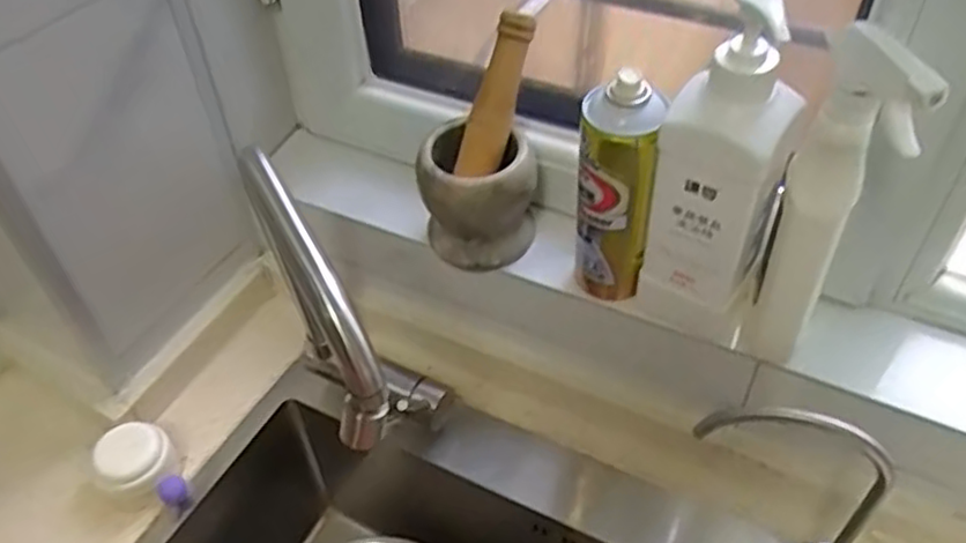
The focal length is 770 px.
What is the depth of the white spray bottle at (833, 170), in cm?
53.0
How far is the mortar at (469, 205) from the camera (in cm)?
69.5
